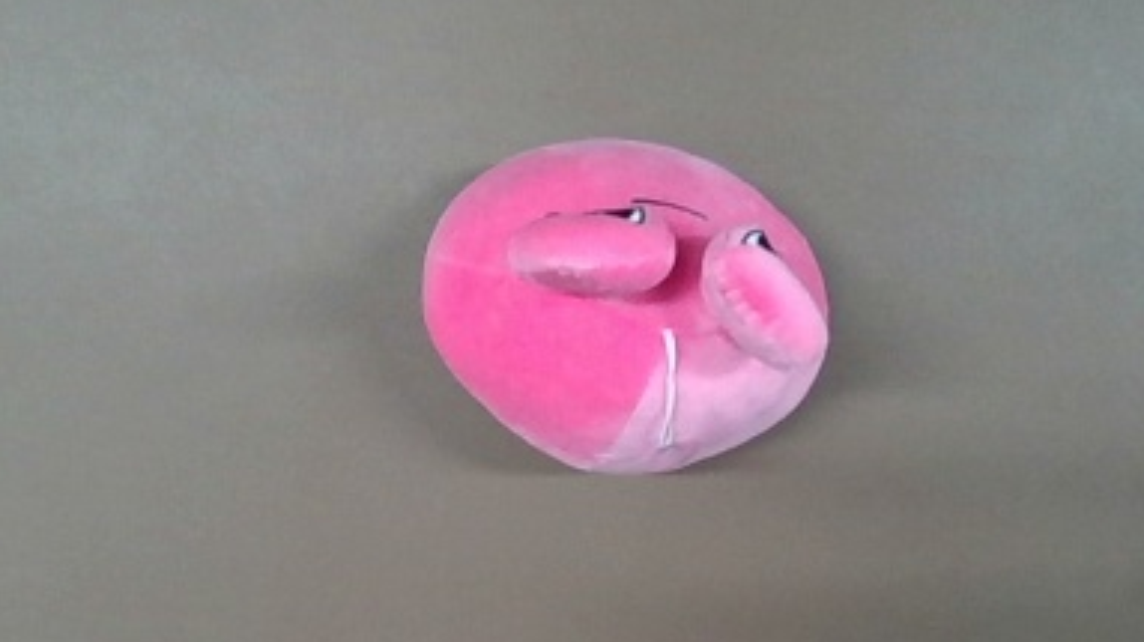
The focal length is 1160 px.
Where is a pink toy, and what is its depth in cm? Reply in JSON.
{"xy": [625, 303], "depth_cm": 45.0}
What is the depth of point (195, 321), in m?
0.60
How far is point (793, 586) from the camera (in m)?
0.62
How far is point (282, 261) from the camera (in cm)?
59.7
